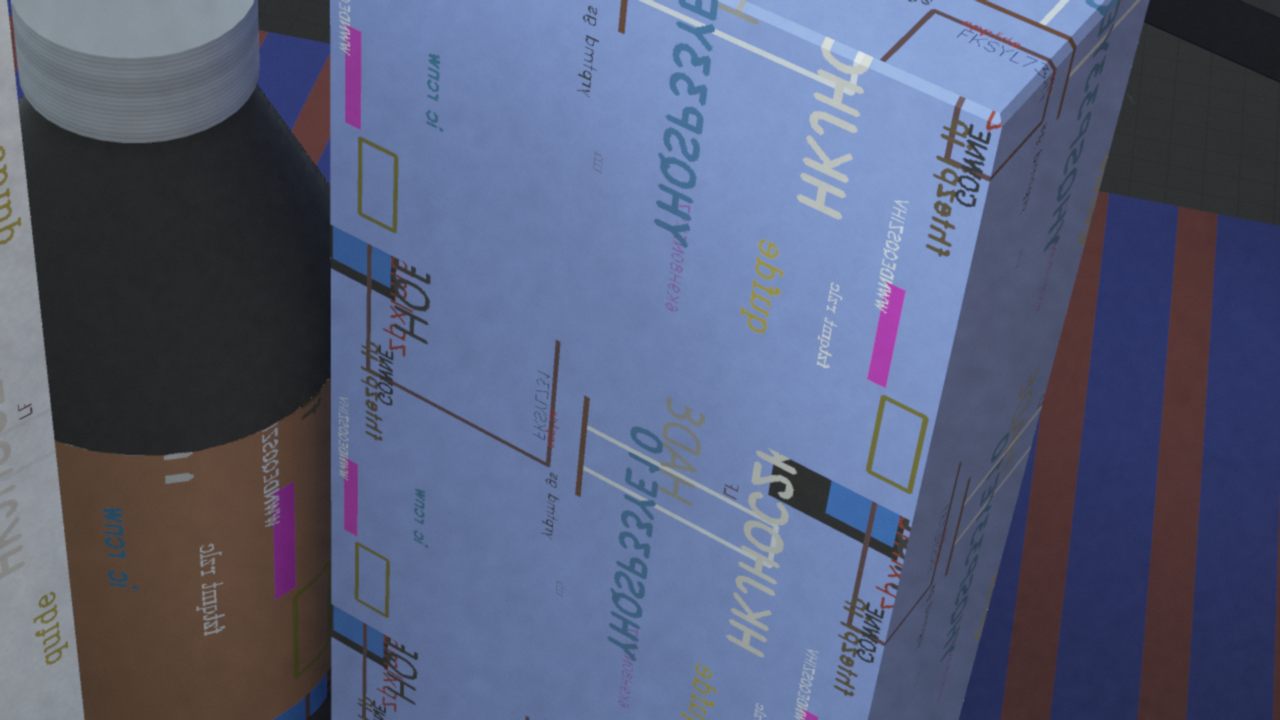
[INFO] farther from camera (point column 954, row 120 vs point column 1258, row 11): point column 1258, row 11
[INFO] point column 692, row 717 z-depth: 13.1 inches
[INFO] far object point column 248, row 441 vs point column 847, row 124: point column 248, row 441
